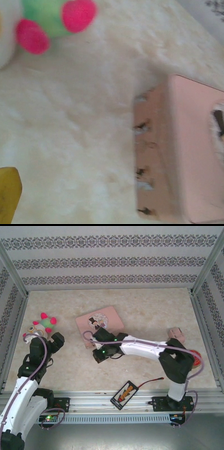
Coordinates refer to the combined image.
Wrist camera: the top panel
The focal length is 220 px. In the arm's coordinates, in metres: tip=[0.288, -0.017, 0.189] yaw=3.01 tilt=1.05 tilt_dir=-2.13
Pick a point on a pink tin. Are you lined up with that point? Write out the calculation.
Pink tin: at (205, 165)
Spot straight below the gripper: (28, 194)
Error right in the picture ≈ 0.174 m
Error up in the picture ≈ 0.035 m
Picture right, in the arm's axes = (cos(yaw), sin(yaw)) = (cos(3.01), sin(3.01)) = (-0.991, 0.131)
Picture up, in the arm's axes = (-sin(yaw), cos(yaw)) = (-0.131, -0.991)
Move = error right × picture right + error up × picture up = 0.174 × (-0.991, 0.131) + 0.035 × (-0.131, -0.991) = (-0.177, -0.012) m
Goal = tip + move = (0.288, -0.017) + (-0.177, -0.012) = (0.111, -0.029) m
Length of the move = √((-0.177)² + (-0.012)²) = 0.177 m
Lined up (within 0.02 m)? 0.177 ≥ 0.02, so no
